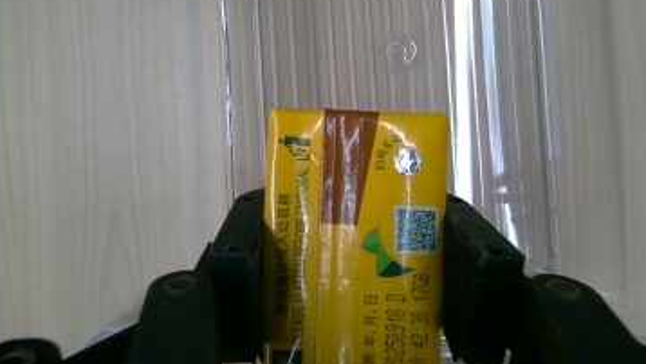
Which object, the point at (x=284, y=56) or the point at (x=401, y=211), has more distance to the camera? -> The point at (x=284, y=56)
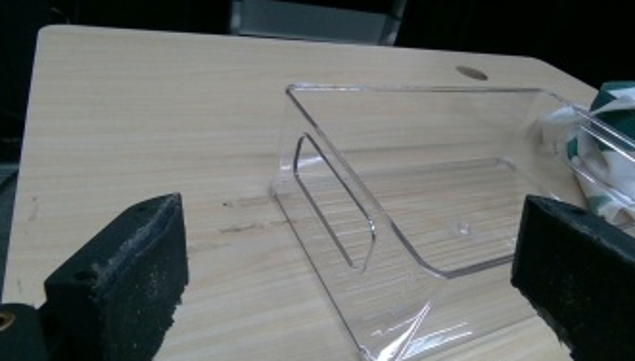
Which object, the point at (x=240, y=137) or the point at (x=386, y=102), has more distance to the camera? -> The point at (x=240, y=137)
